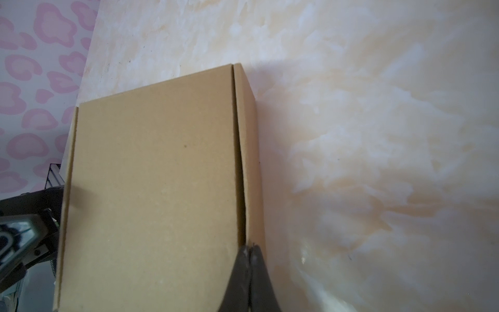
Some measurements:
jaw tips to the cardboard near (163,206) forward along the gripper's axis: 3 centimetres
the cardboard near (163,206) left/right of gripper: left
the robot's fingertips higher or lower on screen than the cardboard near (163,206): lower
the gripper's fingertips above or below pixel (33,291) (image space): above
